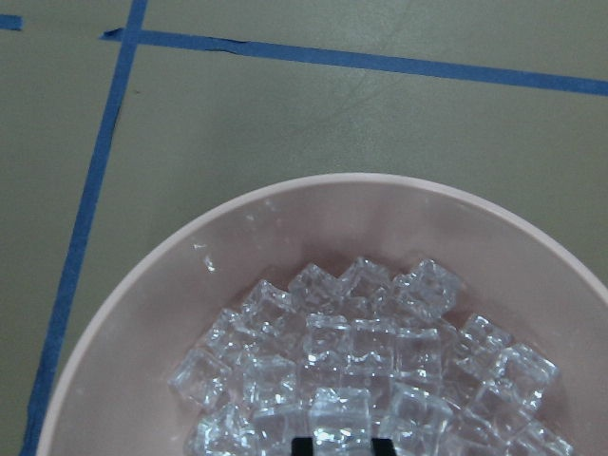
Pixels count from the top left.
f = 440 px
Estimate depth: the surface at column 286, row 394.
about 7.6 in

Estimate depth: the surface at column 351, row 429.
about 7.1 in

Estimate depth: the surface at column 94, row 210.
about 9.9 in

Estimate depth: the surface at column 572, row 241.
about 9.7 in

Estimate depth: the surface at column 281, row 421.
about 7.2 in

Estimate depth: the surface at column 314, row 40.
about 10.8 in

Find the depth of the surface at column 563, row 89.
about 10.5 in

